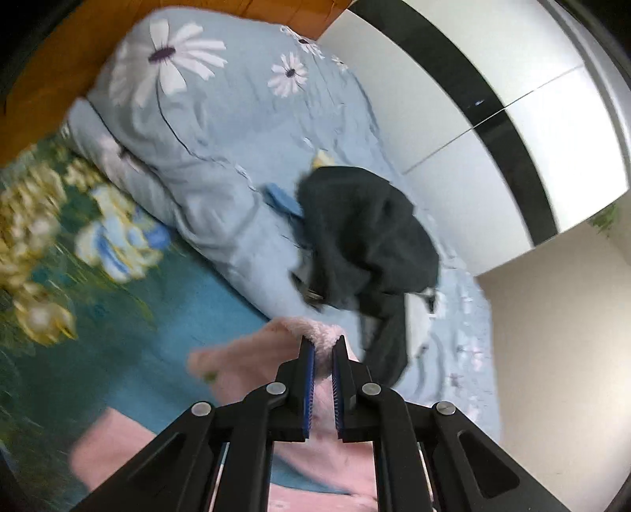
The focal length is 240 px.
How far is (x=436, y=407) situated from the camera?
6.3 cm

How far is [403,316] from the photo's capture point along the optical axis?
494 mm

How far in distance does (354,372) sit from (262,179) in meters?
0.48

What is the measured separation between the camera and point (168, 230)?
35.2cm

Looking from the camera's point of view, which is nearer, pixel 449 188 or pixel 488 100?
pixel 488 100

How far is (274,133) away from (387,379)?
64.9 centimetres

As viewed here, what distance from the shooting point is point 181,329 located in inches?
12.44

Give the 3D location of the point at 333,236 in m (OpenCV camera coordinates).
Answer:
(0.033, -0.065, 0.485)

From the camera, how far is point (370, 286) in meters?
0.49

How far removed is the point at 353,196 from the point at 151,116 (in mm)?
433

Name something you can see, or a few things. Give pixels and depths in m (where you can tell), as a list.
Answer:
- dark garment (367, 236): 0.480 m
- white wall (549, 125)
- rolled light-blue daisy duvet (205, 129): 0.374 m

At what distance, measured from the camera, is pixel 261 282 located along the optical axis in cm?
38.1

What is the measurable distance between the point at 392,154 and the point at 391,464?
1572 millimetres

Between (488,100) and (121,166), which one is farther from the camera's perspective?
(488,100)

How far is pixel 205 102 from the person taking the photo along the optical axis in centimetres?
35.1

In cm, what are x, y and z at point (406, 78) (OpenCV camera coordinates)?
(49.1, -104.2, 95.1)

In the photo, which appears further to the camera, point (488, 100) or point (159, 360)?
point (488, 100)

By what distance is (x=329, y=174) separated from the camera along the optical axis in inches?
21.10
